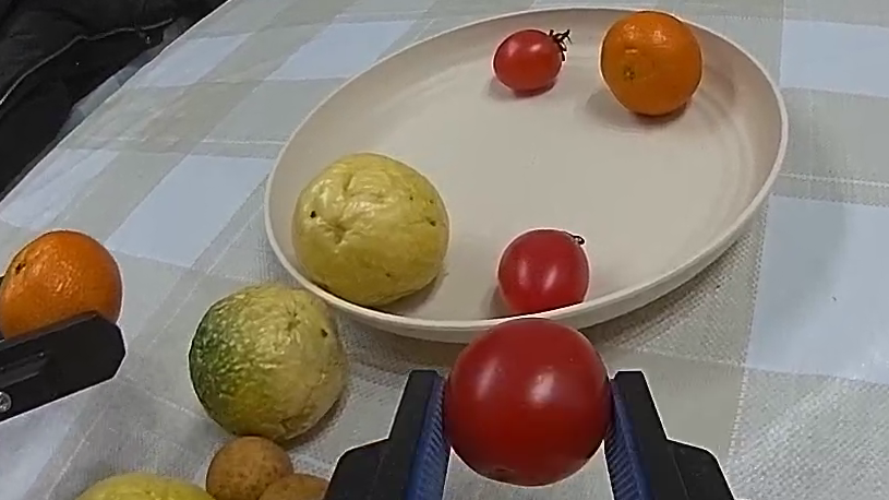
**Question:** Is pulling the red tomato located at (527,402) to the left in the photo a way to move it away from the green-yellow fruit located at (267,364)?
**Answer:** No

**Question:** If you packed items into a bag while scanning the picture left to right, would the red tomato located at (527,402) go in after the green-yellow fruit located at (267,364)?
**Answer:** Yes

**Question:** Trimming the image from the bottom edge upward, which of the yellow fruit located at (371,227) or the green-yellow fruit located at (267,364) stays visible longer?
**Answer:** The yellow fruit

**Question:** After mirroring the image top-to-bottom, which would appear higher, the yellow fruit located at (371,227) or the green-yellow fruit located at (267,364)?
**Answer:** The green-yellow fruit

